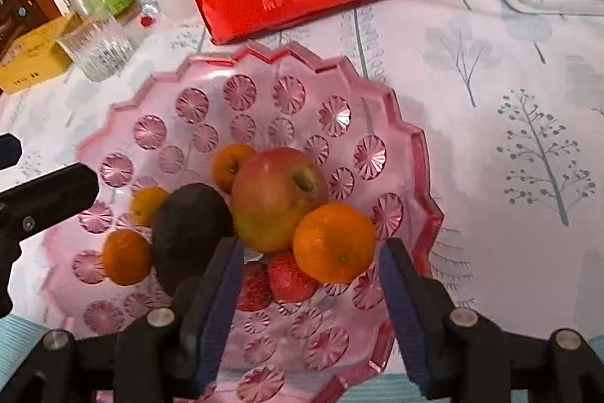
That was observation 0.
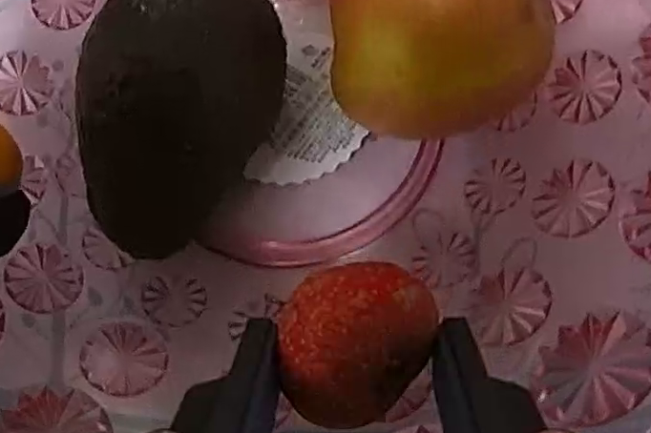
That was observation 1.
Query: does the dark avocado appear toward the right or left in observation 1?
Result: left
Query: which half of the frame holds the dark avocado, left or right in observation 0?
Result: left
